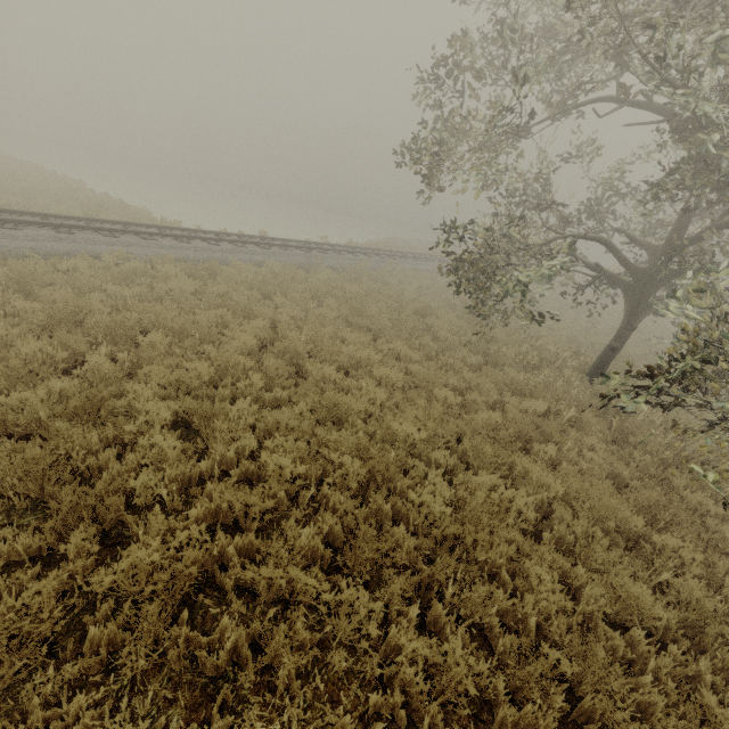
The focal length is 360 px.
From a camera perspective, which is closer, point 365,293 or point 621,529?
point 621,529

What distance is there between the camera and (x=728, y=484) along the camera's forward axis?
667cm

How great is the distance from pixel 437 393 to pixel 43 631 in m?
6.54

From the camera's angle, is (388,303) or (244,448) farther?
(388,303)

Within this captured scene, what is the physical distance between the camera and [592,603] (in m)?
4.29

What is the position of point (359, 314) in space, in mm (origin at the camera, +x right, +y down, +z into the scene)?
(-162, -1565, 11516)

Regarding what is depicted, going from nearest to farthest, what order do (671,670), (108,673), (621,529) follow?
(108,673) < (671,670) < (621,529)

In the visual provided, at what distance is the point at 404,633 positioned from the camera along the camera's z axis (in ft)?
11.6

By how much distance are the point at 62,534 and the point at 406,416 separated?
491cm

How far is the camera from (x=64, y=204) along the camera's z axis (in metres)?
16.6

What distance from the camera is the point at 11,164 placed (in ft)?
75.8

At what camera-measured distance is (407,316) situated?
42.0 ft

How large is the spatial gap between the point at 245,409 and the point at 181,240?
1138 cm

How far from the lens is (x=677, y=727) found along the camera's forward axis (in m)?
3.45

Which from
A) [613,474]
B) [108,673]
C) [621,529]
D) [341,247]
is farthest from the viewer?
[341,247]

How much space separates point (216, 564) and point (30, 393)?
3.54 meters

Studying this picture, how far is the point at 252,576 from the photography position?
11.9 feet

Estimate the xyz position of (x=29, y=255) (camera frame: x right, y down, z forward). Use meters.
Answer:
(-9.04, -2.93, 9.82)

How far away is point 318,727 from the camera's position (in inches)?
113

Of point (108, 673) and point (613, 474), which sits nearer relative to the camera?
point (108, 673)

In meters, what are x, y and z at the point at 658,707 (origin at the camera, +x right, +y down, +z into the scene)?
(2.60, 3.04, 3.22)
